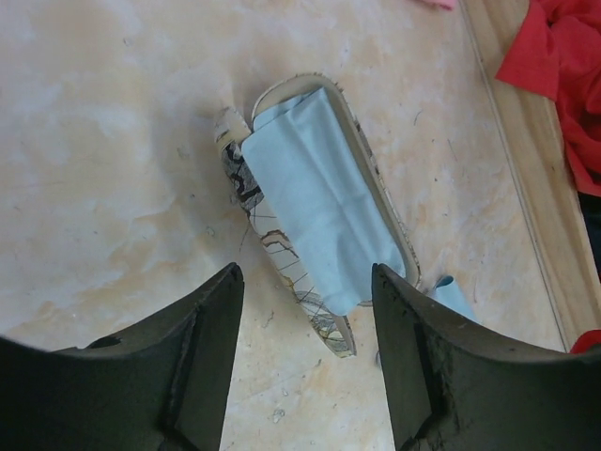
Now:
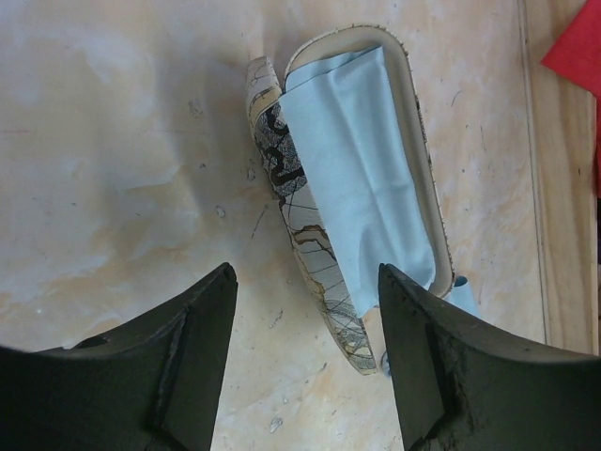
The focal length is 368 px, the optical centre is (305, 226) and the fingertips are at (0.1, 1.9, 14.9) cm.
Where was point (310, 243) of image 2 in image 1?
[274, 245]
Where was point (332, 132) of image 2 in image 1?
[298, 158]
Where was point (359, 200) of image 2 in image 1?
[329, 212]
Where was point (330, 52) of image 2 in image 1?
[285, 96]
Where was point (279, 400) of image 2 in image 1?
[279, 393]
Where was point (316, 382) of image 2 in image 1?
[313, 377]
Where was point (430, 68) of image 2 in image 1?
[387, 95]
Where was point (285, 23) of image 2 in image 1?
[251, 79]
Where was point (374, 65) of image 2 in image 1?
[319, 102]
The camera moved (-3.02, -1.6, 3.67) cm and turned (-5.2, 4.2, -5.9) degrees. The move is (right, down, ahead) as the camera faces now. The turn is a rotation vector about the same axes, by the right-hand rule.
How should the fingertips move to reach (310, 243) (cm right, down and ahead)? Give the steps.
Match in image 1: (274, 245)
Lens distortion: small
Without the rotation = (274, 245) rotated by (5.2, -4.2, 5.9) degrees = (247, 207)
Shift in x = 247 - 310 = -63 px
Pixels from centre = 247 - 305 = -58 px
Depth = (focal length * move right - pixels from centre * move ahead) / shift = (368 * (-3.02) - (-58) * 3.67) / (-63) = (-1111.36 - (-212.86)) / (-63) = -898.5 / (-63) = 14.3 cm
Right of the camera = (x - centre x) * depth / focal length = (310 - 305) * 14.3 / 368 = 0.2 cm
Down from the camera = (y - centre y) * depth / focal length = (243 - 226) * 14.3 / 368 = 0.7 cm
Offset = (right, down, depth) - fingertips = (0.2, 0.7, 14.3) - (0.1, 1.9, 14.9) = (0.1, -1.2, -0.6) cm
Would the fingertips close on that exact spot? maybe
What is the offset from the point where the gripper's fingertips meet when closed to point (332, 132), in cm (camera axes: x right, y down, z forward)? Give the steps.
Match in image 1: (298, 158)
Lens distortion: small
Without the rotation = (298, 158) rotated by (5.2, -4.2, 5.9) degrees = (279, 121)
Shift in x = 279 - 332 = -53 px
Pixels from centre = 279 - 305 = -26 px
Depth = (focal length * move right - pixels from centre * move ahead) / shift = (368 * (-3.02) - (-26) * 3.67) / (-53) = (-1111.36 - (-95.42)) / (-53) = -1015.94 / (-53) = 19.2 cm
Right of the camera = (x - centre x) * depth / focal length = (332 - 305) * 19.2 / 368 = 1.4 cm
Down from the camera = (y - centre y) * depth / focal length = (132 - 226) * 19.2 / 368 = -4.9 cm
Offset = (right, down, depth) - fingertips = (1.4, -4.9, 19.2) - (0.1, 1.9, 14.9) = (1.3, -6.8, 4.3) cm
Would the fingertips close on that exact spot? no
